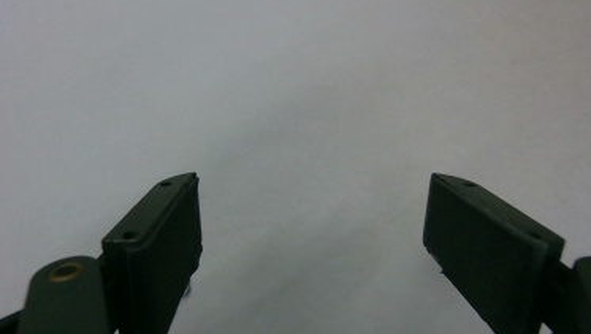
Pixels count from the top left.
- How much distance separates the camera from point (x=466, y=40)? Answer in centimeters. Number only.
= 16.9
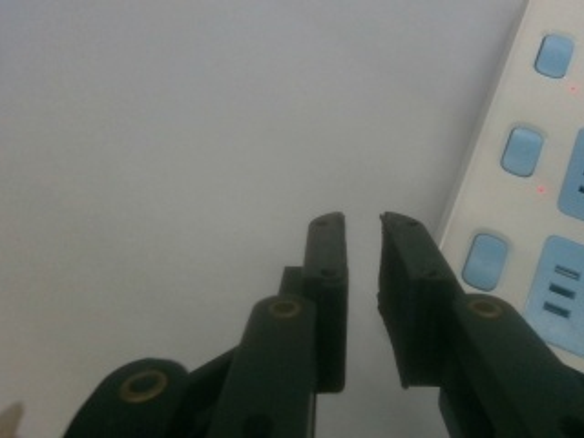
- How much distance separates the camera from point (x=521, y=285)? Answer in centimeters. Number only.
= 12.1
